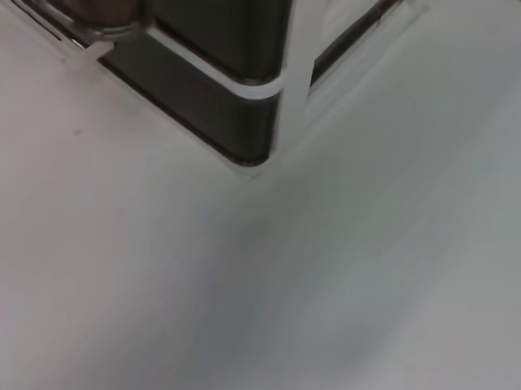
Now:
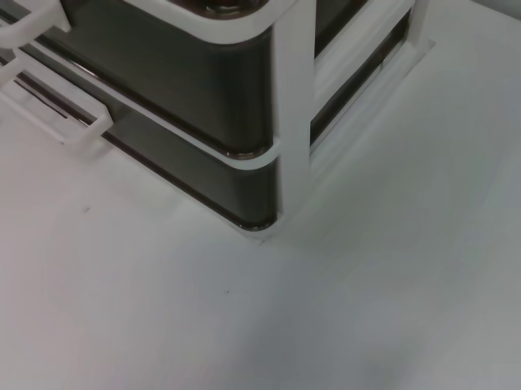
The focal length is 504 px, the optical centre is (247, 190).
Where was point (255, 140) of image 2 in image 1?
[263, 68]
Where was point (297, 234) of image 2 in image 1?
[285, 174]
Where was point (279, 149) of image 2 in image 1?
[284, 83]
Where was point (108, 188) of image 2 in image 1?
[101, 113]
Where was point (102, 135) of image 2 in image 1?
[99, 60]
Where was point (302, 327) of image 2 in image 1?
[283, 259]
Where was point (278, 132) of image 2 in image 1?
[285, 63]
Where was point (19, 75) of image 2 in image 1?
out of view
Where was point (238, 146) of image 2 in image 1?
[246, 71]
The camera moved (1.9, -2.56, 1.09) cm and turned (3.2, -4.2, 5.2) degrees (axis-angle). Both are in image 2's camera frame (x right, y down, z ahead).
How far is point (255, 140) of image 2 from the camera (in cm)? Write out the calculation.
Match in image 1: (263, 68)
Lens distortion: small
With the camera's turn undone = (263, 68) rotated by (-3.2, 4.2, -5.2) degrees = (290, 94)
Disparity in y = 94 - 140 = -46 px
Pixels from centre = 94 - 190 = -96 px
Depth = (focal length × move down - pixels from centre × move ahead) / disparity = (504 × (-2.56) - (-96) × 1.09) / (-46) = (-1290.24 - (-104.64)) / (-46) = -1185.6 / (-46) = 25.8 cm
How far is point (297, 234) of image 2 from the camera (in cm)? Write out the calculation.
Match in image 1: (285, 174)
Lens distortion: small
With the camera's turn undone = (285, 174) rotated by (-3.2, 4.2, -5.2) degrees = (322, 197)
Disparity in y = 197 - 234 = -37 px
Pixels from centre = 197 - 190 = 7 px
Depth = (focal length × move down - pixels from centre × move ahead) / disparity = (504 × (-2.56) - 7 × 1.09) / (-37) = (-1290.24 - 7.63) / (-37) = -1297.87 / (-37) = 35.1 cm
